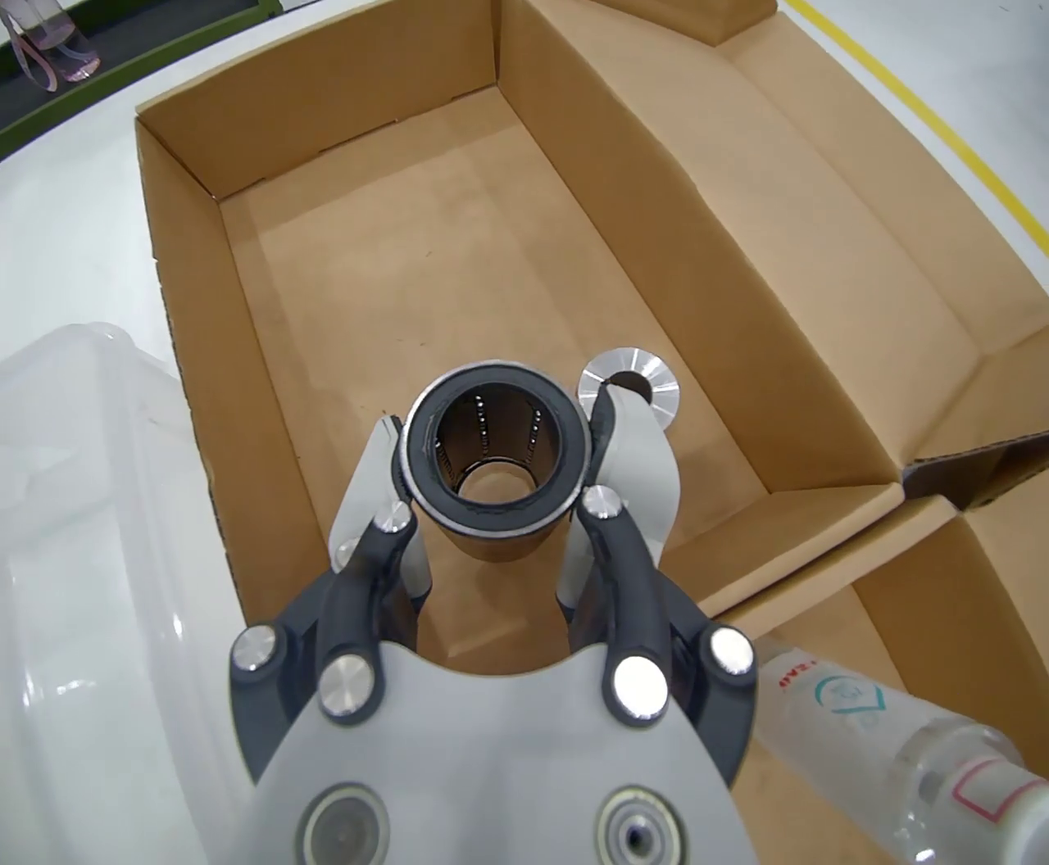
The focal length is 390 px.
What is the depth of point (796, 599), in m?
0.111
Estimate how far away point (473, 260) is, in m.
0.223
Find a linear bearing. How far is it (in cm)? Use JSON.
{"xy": [496, 515], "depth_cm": 10.0}
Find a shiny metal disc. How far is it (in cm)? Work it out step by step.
Location: (656, 385)
Opposite edges: (580, 378), (679, 392)
Span in pixels = sqrt((679 - 580)^2 + (392 - 378)^2) = 100 px
True span ≈ 3.8 cm
Depth = focal length * true span / span in pixels = 390 * 3.8 / 100 = 14.8 cm
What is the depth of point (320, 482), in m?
0.195
